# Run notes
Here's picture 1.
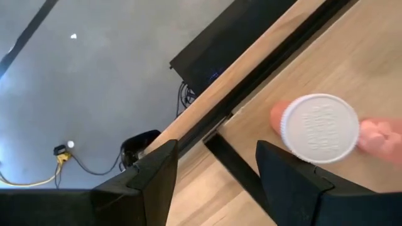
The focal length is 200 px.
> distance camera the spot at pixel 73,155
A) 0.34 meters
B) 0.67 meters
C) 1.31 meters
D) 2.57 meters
C
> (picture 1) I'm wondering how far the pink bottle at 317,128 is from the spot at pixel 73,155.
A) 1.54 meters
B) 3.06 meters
A
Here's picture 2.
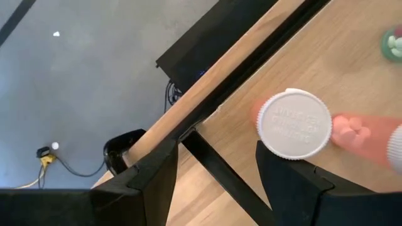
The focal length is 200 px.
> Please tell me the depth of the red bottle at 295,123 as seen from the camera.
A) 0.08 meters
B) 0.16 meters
A
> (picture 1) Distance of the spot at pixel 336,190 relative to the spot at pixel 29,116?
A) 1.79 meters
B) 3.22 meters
A
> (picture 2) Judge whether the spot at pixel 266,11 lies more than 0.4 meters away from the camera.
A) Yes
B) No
A
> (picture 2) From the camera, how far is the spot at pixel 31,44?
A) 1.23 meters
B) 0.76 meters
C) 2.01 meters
A
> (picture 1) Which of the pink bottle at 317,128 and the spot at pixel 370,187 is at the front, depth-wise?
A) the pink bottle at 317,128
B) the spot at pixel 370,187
A
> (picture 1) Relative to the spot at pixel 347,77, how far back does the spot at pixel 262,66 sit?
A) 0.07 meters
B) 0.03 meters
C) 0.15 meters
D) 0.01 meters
C
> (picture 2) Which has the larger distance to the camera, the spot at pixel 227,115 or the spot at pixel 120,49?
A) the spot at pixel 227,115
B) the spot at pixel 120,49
B
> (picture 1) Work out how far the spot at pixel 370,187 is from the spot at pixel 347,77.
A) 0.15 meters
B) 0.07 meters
B
